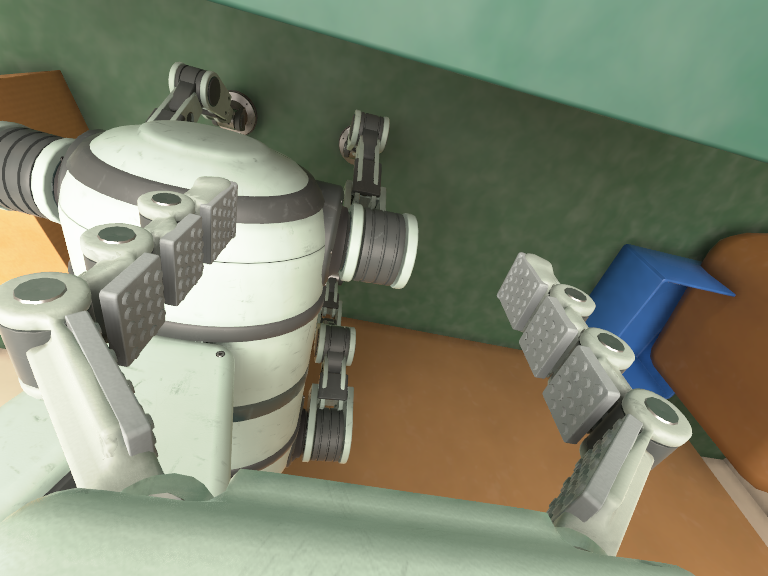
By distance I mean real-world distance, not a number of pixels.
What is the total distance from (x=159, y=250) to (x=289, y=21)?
0.276 ft

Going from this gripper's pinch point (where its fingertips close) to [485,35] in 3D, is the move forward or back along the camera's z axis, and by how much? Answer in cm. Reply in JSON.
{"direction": "back", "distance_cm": 2.4}

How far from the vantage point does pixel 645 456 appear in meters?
0.087

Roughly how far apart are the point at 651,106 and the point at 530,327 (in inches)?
3.60

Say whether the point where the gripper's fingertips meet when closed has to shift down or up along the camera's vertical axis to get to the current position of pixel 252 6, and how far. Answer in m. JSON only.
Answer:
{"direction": "up", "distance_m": 0.073}

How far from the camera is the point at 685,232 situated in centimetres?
102.7

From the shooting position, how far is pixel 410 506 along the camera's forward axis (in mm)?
49

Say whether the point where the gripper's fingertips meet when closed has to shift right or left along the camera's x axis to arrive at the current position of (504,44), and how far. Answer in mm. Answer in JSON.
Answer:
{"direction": "right", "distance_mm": 42}

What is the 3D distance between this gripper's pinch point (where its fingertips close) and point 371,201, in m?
0.481

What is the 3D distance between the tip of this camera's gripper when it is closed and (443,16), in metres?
0.079

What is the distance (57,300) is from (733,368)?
1.265m

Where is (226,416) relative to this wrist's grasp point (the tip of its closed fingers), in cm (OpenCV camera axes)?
(-12.8, 12.2, 16.5)

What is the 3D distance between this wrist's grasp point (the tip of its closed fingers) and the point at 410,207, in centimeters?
85.7

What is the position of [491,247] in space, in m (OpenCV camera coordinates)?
(0.297, -0.112, 1.050)

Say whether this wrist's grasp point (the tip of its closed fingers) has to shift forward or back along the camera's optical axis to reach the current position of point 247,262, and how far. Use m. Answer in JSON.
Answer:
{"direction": "forward", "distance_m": 0.184}

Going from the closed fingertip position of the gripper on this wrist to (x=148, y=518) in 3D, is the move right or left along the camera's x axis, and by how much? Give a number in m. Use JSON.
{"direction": "left", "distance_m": 0.021}

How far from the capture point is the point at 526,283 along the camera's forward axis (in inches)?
5.56

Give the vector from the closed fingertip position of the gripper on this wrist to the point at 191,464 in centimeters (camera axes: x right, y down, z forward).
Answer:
(-13.6, 14.3, 12.4)

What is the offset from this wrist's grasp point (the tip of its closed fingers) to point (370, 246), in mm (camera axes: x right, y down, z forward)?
(-13, -29, 264)

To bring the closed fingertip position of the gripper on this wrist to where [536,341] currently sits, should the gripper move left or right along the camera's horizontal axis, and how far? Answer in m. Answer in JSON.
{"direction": "right", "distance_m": 0.053}
